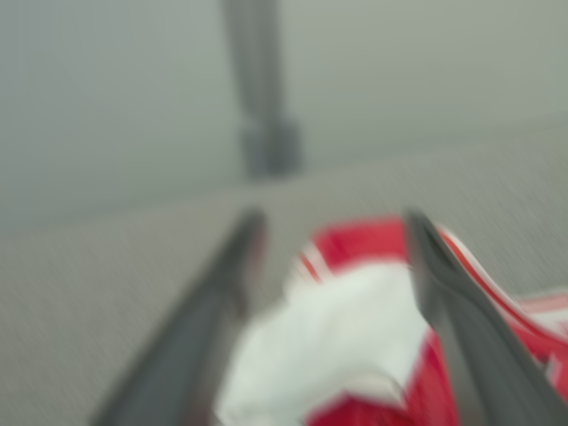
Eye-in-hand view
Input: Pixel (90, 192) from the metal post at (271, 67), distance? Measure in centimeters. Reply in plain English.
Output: The 3D distance between pixel (90, 192) and the metal post at (271, 67) comes to 37.2 cm.
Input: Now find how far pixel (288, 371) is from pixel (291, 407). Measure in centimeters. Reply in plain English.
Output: The vector from pixel (291, 407) to pixel (288, 371) has a length of 1.4 cm.
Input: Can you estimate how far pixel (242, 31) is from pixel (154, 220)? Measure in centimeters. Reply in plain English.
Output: The distance separating pixel (154, 220) and pixel (242, 31) is roughly 33.0 cm.
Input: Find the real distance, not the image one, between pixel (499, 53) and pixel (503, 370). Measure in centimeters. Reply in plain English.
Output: Pixel (499, 53) and pixel (503, 370) sit about 77.3 cm from each other.
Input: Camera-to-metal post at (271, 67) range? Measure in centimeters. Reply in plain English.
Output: In camera coordinates, the metal post at (271, 67) has a depth of 53.9 cm.
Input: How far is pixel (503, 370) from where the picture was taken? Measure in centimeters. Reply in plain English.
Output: The estimated depth of pixel (503, 370) from the camera is 5.7 cm.
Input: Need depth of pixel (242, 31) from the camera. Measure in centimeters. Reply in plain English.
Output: In camera coordinates, pixel (242, 31) has a depth of 49.0 cm.
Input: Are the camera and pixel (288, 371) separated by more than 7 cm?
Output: Yes
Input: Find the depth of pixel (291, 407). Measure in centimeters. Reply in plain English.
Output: Pixel (291, 407) appears at a camera distance of 13.3 cm.
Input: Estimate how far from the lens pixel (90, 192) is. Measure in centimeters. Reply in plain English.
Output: Seen from the camera, pixel (90, 192) lies at a depth of 61.9 cm.
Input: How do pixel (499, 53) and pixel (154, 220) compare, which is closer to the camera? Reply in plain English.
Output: From the camera's viewpoint, the closer of pixel (499, 53) and pixel (154, 220) is pixel (154, 220).
